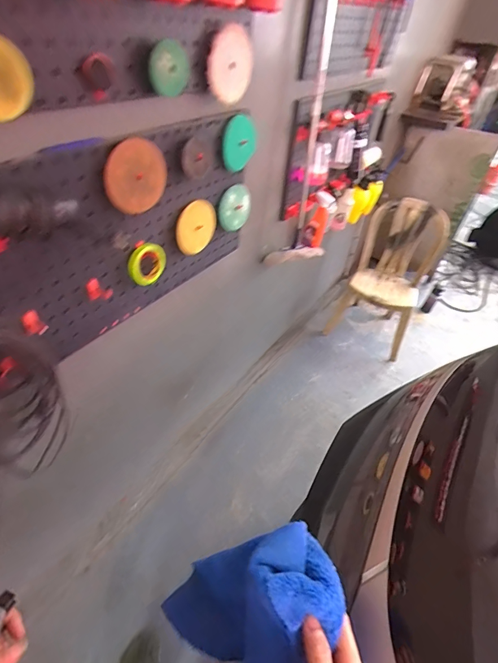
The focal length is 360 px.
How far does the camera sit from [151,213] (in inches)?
32.69

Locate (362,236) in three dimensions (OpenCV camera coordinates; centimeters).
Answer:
(73.2, -61.5, 229.7)

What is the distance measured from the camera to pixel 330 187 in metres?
1.627

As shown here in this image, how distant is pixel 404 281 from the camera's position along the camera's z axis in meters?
2.093

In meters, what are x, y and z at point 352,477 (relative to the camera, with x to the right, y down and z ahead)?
(0.224, 0.315, 0.768)

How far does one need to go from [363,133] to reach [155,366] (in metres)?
1.317

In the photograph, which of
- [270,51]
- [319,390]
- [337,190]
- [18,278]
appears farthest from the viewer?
[319,390]

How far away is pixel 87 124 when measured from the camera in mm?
618

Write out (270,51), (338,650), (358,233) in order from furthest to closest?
(358,233) → (270,51) → (338,650)

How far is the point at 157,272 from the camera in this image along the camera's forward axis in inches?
36.30

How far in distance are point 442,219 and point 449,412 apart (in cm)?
155.3

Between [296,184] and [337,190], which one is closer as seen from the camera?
[296,184]

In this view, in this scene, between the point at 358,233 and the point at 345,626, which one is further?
the point at 358,233

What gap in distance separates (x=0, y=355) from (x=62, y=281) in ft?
0.595

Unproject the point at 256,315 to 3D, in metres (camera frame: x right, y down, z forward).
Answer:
(0.036, -0.072, 1.658)

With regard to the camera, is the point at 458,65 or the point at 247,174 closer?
the point at 247,174

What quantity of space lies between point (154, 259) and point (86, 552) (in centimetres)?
109.1

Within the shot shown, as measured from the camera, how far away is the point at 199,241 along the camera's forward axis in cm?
98.8

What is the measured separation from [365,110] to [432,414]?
139.2 centimetres

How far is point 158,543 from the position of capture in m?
1.349

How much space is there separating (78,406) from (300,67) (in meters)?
1.234

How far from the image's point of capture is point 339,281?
2.580m

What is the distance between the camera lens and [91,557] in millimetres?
1268
